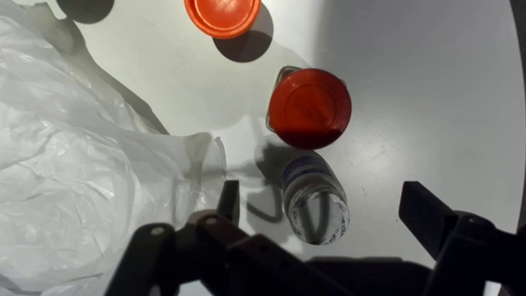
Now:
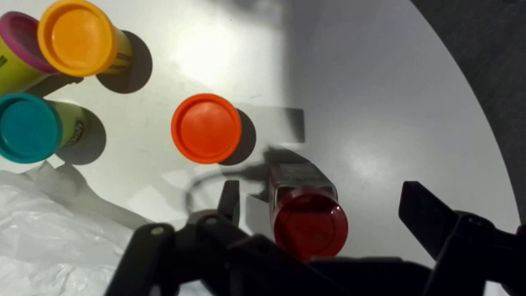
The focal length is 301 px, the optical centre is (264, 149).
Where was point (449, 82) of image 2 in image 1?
[499, 24]
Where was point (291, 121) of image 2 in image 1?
[315, 27]
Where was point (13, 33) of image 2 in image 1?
out of view
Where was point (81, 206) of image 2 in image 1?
[75, 61]
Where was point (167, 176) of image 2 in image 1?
[171, 58]
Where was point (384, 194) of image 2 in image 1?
[391, 133]
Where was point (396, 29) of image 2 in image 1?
out of view
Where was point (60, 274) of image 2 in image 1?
[42, 133]
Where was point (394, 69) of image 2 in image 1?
out of view
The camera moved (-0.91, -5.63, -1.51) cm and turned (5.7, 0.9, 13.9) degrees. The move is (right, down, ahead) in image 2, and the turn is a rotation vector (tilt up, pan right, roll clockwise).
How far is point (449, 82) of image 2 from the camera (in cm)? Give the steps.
Match in image 1: (499, 24)
Lens distortion: small
Without the rotation = (499, 24) rotated by (-5.7, -0.9, -13.9) degrees = (450, 10)
Parallax in y = 10 - 82 = -72 px
Pixels from centre = 10 - 149 = -139 px
Depth = (focal length × move down - pixels from centre × move ahead) / parallax = (301 × (-5.63) - (-139) × (-1.51)) / (-72) = (-1694.63 - 209.89) / (-72) = -1904.52 / (-72) = 26.5 cm
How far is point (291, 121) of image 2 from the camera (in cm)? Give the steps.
Match in image 1: (315, 27)
Lens distortion: small
Without the rotation = (315, 27) rotated by (-5.7, -0.9, -13.9) degrees = (282, 53)
Parallax in y = 53 - 121 = -68 px
Pixels from centre = 53 - 149 = -96 px
Depth = (focal length × move down - pixels from centre × move ahead) / parallax = (301 × (-5.63) - (-96) × (-1.51)) / (-68) = (-1694.63 - 144.96) / (-68) = -1839.59 / (-68) = 27.1 cm
